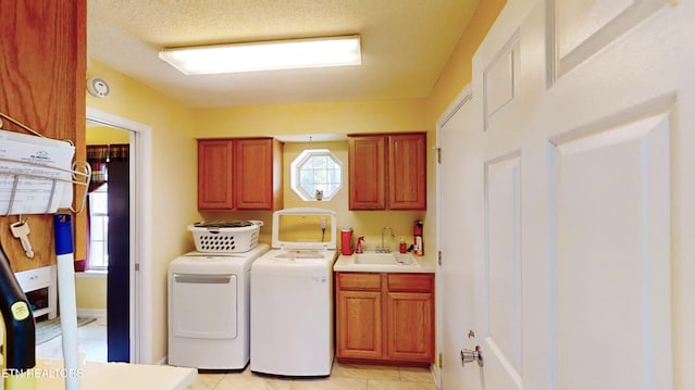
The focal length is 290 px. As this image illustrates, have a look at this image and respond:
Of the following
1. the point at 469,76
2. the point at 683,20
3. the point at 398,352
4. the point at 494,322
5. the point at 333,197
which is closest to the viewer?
the point at 683,20

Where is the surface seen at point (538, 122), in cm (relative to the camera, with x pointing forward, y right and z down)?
(58, 39, -15)

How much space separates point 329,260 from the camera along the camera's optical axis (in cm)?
246

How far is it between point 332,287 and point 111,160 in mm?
2235

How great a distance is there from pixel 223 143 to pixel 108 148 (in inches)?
40.0

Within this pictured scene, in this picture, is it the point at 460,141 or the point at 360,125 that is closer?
the point at 460,141

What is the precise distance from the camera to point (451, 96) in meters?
1.81

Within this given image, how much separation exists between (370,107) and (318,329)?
2.00 m

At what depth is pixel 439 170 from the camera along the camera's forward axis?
2161 millimetres

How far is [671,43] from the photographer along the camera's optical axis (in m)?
0.31

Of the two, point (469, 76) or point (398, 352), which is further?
point (398, 352)

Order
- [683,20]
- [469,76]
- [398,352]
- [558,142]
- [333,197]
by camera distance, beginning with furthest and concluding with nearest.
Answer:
[333,197] > [398,352] > [469,76] > [558,142] > [683,20]

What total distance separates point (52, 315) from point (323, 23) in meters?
4.20

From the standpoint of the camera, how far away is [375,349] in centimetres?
239

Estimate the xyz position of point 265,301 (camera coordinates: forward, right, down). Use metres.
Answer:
(2.31, -0.65, 0.85)

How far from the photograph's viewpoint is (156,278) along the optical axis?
7.76 ft

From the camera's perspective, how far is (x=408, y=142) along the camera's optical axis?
2673 millimetres

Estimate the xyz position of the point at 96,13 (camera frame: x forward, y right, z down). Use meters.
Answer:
(1.43, -1.25, -0.90)

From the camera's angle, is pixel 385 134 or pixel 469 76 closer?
pixel 469 76

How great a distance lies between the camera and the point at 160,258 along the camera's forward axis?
2415 mm

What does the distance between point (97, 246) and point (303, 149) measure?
9.38 feet

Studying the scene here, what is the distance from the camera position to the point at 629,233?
37 cm

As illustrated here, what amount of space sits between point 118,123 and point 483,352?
8.45ft
